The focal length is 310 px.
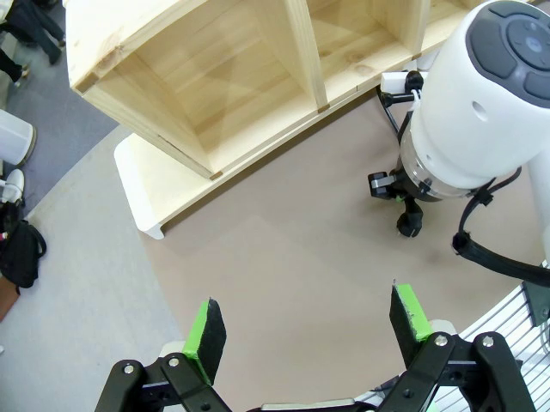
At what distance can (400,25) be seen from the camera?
1.300ft

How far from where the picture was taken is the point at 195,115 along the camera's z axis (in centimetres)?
48.8

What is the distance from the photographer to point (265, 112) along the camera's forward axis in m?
0.458

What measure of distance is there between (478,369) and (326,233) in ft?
1.303

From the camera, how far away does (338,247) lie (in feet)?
1.521

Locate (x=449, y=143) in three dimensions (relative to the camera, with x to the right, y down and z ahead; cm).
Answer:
(10.9, -4.2, 17.1)

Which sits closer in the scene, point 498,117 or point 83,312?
point 498,117

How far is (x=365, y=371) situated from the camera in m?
0.414

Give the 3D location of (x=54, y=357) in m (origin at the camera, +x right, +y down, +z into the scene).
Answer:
(-1.460, 0.974, 1.526)

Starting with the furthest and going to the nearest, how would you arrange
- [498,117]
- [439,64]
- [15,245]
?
[15,245] → [439,64] → [498,117]

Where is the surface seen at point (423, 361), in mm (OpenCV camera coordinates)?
(43, 44, 76)

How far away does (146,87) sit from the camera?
35.7 centimetres

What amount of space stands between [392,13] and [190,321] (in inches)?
23.72

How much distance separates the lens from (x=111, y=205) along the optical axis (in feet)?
5.256

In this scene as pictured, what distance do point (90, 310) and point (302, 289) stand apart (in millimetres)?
1585

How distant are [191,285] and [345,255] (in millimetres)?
261

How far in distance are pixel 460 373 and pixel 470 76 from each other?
0.420ft

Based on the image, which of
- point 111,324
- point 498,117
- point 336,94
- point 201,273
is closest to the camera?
point 498,117

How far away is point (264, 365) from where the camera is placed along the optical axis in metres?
0.453

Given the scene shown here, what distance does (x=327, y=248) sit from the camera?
0.467 metres

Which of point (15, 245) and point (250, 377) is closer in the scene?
point (250, 377)

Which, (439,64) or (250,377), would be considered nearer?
(439,64)

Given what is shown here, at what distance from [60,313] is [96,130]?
1213 millimetres
